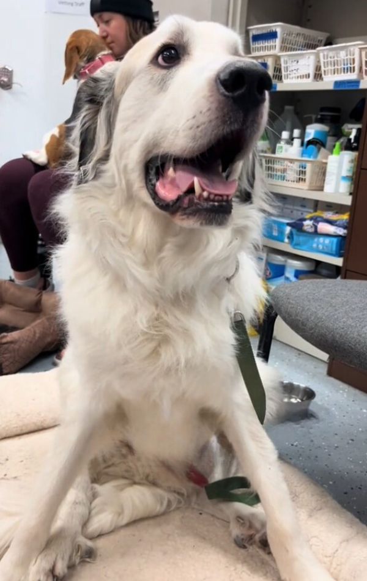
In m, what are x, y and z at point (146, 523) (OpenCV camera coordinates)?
(-0.08, 0.51, 1.17)

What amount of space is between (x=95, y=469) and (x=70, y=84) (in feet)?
9.29

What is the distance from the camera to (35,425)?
5.01ft

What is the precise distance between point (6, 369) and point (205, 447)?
1.04m

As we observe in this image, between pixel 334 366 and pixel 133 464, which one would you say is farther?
pixel 334 366

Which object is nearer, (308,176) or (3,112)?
(308,176)

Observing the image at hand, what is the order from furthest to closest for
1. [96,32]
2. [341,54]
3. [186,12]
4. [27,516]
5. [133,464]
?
[96,32] > [186,12] > [341,54] > [133,464] > [27,516]

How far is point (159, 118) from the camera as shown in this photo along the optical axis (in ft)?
3.03

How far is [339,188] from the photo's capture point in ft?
7.11

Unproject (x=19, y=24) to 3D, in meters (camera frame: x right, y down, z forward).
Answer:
(-0.99, -1.60, 3.25)

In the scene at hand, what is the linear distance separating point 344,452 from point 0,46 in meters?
3.01

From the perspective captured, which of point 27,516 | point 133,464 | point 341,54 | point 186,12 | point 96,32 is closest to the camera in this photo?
point 27,516

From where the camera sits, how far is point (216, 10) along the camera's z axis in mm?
2373

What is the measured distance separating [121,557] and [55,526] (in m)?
0.14

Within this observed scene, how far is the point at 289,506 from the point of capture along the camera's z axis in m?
1.02

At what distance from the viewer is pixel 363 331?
40.6 inches

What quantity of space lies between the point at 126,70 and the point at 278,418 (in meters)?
1.22

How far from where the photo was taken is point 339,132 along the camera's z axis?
2.39 m

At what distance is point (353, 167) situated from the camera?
6.93 ft

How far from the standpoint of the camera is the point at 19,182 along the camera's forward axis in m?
2.21

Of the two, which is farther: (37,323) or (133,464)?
(37,323)

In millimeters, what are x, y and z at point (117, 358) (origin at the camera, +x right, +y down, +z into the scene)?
(-119, 124, 978)

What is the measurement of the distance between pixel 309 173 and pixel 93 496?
1.61 meters
